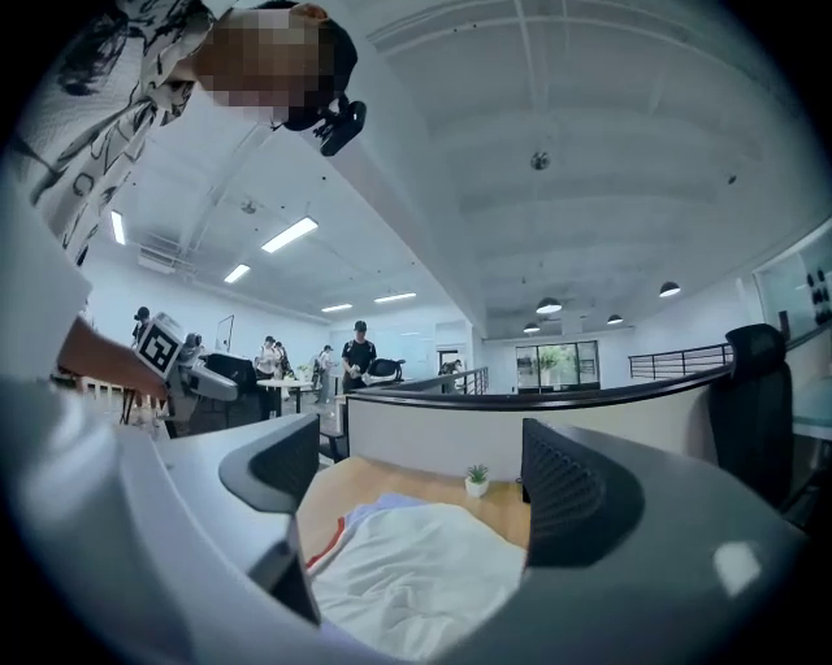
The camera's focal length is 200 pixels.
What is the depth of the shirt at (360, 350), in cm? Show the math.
True size ~ 44.9 cm
Edges: (350, 365), (368, 340)
Size in the image = sqrt((368 - 350)**2 + (365 - 340)**2) = 31 px
Distance from the camera = focal length * true size / size in the image = 200 * 44.9 / 31 = 289.7 cm
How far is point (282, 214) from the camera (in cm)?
277.2
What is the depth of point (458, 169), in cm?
216.3
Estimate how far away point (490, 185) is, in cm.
235.2
